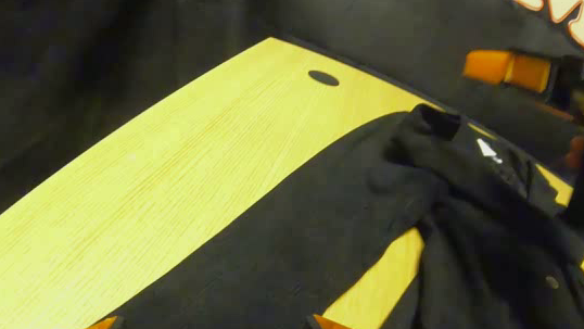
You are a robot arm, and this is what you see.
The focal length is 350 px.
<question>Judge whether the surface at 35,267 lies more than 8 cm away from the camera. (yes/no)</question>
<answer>Yes</answer>
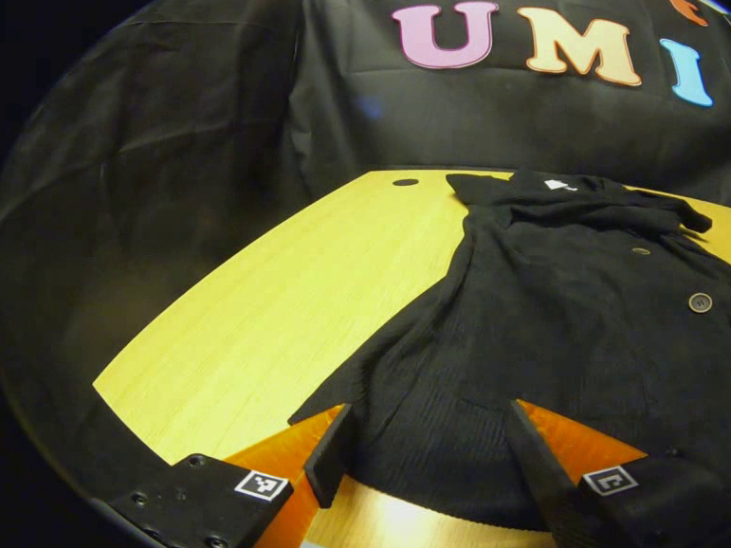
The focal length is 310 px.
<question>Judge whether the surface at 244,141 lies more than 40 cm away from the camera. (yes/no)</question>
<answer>Yes</answer>
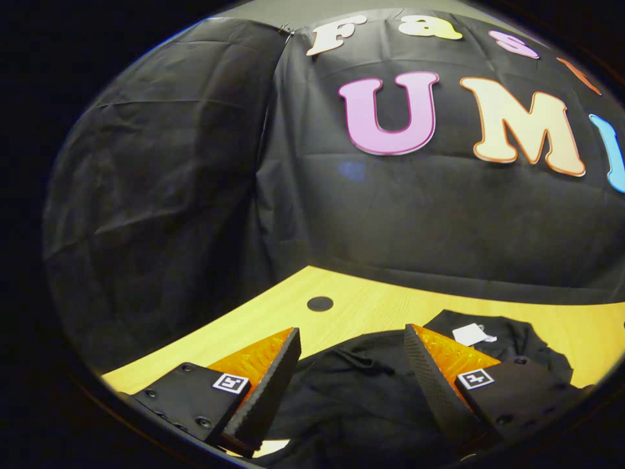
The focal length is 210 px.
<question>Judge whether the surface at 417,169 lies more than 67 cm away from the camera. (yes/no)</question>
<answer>No</answer>
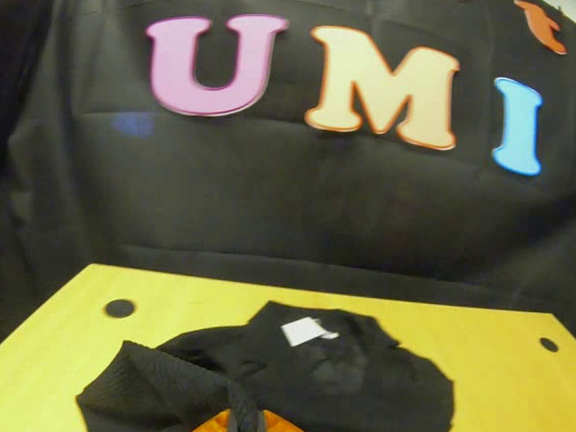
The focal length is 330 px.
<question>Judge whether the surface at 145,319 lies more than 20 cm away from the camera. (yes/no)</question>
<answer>Yes</answer>
